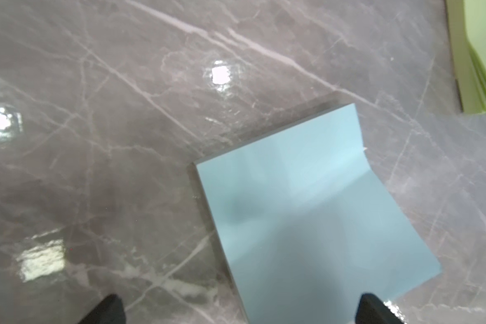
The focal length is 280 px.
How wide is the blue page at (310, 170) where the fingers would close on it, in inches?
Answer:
3.0
